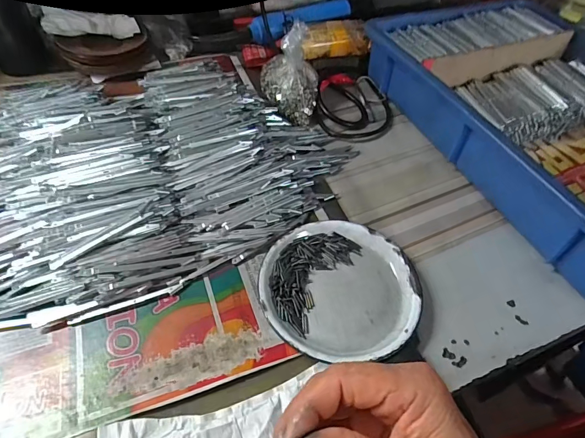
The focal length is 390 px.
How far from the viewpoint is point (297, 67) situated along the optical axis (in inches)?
18.92

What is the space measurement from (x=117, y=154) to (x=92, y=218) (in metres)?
0.071

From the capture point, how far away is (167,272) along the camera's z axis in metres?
0.337

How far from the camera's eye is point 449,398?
0.187m

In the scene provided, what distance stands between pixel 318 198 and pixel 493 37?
1.152 feet

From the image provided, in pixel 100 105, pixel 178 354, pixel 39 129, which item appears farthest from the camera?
pixel 100 105

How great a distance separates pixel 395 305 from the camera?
33.0cm

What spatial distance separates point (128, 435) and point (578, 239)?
1.235 feet

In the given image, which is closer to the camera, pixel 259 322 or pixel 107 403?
pixel 107 403

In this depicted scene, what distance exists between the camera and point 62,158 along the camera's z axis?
36.6 centimetres

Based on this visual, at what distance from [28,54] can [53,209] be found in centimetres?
31.0

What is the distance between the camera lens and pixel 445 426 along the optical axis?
0.579ft

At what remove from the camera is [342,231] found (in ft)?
1.227

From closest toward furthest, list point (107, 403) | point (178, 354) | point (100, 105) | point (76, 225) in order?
point (107, 403) → point (178, 354) → point (76, 225) → point (100, 105)

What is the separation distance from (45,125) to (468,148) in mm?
452

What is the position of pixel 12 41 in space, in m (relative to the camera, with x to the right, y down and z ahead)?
(-0.362, -0.230, 0.501)

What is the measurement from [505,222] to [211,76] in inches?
15.17

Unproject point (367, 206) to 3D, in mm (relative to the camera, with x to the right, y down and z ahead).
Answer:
(79, -14, 408)

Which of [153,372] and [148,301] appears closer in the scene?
[153,372]

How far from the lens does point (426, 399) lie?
181 mm

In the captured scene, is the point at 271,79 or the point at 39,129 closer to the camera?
the point at 39,129

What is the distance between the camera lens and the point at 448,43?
19.86 inches

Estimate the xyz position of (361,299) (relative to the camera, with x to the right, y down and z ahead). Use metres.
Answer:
(0.060, 0.069, 0.335)
